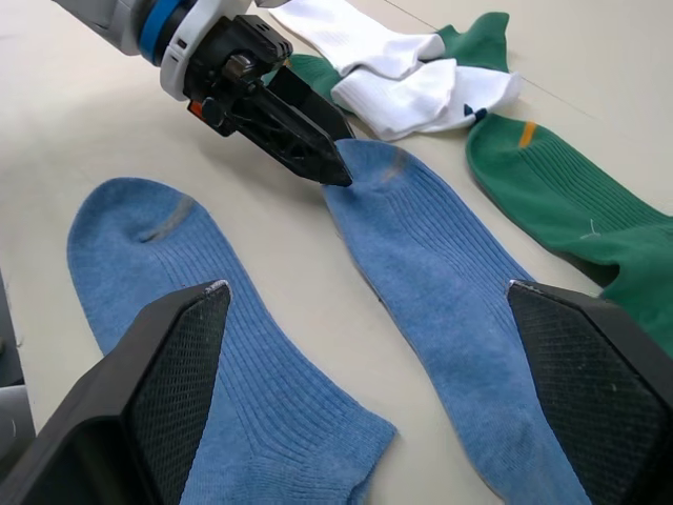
How far away from the viewer does pixel [651, 188] sit?

roughly 25.2 centimeters

How far apart, point to point, are pixel [192, 305] and pixel [568, 453]?

roughly 7.8 centimeters

How far is pixel [641, 467] to pixel [651, 188]?

roughly 25.3 centimeters

Give me the depth of pixel [53, 369].

roughly 18.9 centimeters

Judging by depth only, is pixel [641, 467] nearer to the viewer than pixel [364, 243]? True or false?

true

Is pixel [553, 260] nearer to the point the photo was taken from than pixel [192, 305]? True or false?

false

For this image, determine the depth of pixel [568, 453].

roughly 7.9 centimeters

